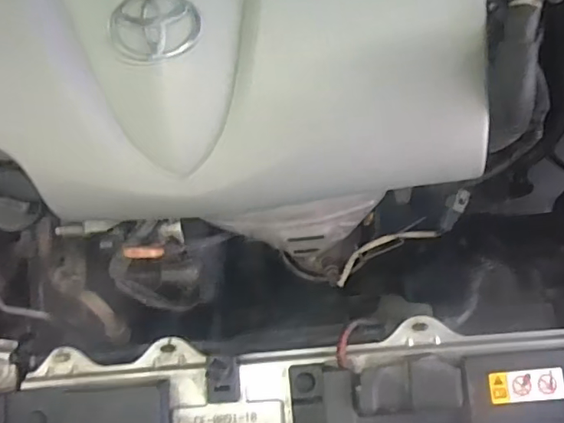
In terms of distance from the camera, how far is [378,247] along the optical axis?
1.995ft

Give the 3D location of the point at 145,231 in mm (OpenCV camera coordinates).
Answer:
(-125, 18, 502)

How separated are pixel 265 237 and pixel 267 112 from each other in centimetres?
25.4

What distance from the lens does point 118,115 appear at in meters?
0.413

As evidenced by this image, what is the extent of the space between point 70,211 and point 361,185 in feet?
0.803

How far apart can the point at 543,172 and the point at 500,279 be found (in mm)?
382

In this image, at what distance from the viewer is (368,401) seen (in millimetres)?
466

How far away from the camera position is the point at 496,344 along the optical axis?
0.471 m

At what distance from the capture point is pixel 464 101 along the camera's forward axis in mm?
381

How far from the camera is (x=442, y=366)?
45.1 cm

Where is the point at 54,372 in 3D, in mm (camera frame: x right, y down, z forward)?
(-224, 160, 547)

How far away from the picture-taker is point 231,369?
500 millimetres

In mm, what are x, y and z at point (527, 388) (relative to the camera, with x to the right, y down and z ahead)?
(216, 154, 447)

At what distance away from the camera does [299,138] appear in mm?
409

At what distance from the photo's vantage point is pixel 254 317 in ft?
3.174

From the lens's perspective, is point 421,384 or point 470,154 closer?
point 470,154

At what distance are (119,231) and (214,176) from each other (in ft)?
0.645

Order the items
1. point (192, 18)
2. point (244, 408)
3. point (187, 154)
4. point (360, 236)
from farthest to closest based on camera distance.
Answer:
point (360, 236) > point (244, 408) > point (187, 154) > point (192, 18)

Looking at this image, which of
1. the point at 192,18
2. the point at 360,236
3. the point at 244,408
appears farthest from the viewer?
the point at 360,236

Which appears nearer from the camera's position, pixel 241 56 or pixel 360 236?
pixel 241 56

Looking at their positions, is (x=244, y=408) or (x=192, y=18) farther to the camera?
(x=244, y=408)

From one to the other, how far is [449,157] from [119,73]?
0.859ft

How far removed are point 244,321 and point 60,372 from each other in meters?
0.445
